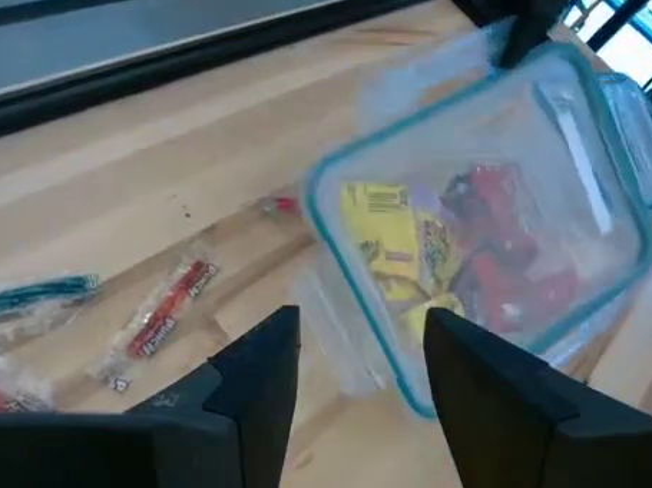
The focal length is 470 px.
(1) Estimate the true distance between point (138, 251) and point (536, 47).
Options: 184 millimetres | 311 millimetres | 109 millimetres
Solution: 311 millimetres
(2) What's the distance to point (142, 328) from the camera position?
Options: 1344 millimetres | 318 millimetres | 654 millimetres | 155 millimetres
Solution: 318 millimetres
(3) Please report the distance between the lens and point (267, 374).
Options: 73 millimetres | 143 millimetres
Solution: 73 millimetres
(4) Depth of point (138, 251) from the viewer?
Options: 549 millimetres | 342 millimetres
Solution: 342 millimetres
